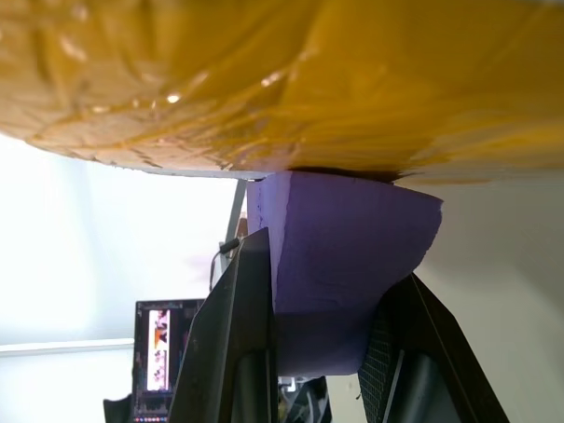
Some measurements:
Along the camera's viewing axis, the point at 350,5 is 32 mm out.
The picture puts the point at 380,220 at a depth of 61 mm.
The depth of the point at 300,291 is 64 mm.
